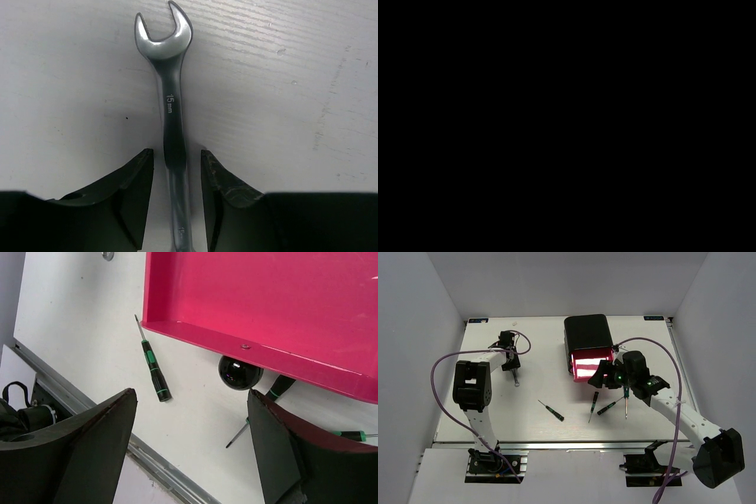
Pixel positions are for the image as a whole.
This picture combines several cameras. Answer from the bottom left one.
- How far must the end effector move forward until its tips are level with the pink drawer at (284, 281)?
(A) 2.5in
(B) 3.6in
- (A)
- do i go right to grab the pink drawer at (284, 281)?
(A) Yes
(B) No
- (A)
